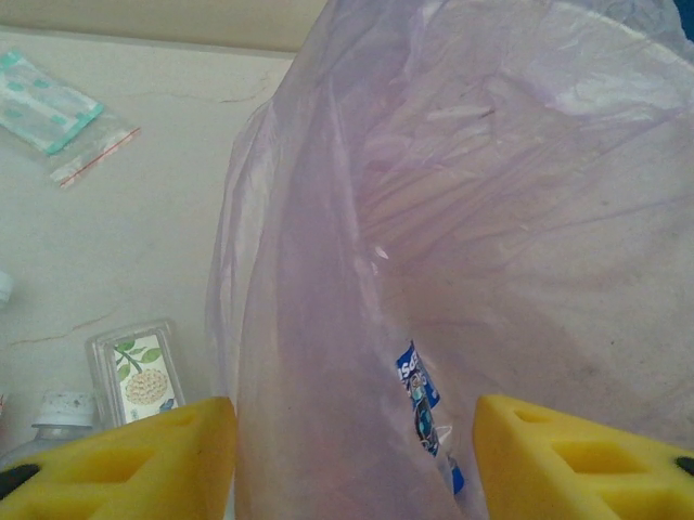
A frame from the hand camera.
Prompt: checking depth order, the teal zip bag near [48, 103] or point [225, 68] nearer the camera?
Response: The teal zip bag near [48, 103].

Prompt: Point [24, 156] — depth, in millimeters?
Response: About 347 mm.

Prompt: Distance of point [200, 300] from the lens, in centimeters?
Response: About 35.7 cm.

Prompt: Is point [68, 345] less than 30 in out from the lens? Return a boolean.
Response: True

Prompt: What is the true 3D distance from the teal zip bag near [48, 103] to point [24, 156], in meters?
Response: About 0.055 m.

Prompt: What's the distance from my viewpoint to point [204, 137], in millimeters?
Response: About 419 mm.

